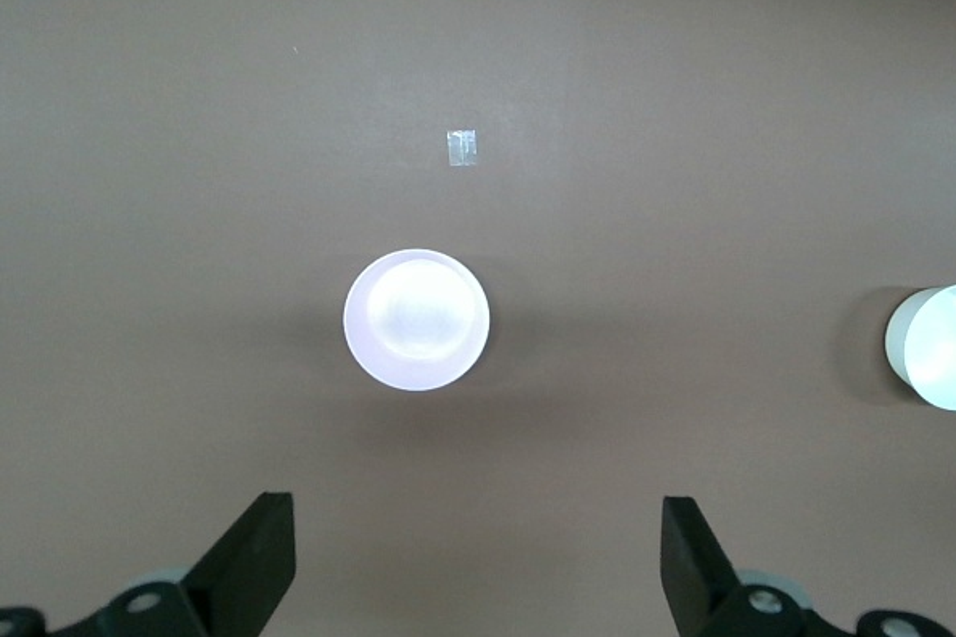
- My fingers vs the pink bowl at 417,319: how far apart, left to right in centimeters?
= 8 left
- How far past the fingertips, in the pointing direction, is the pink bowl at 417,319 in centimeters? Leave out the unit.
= 39
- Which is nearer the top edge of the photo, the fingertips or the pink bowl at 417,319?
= the pink bowl at 417,319
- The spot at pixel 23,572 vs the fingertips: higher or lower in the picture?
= lower
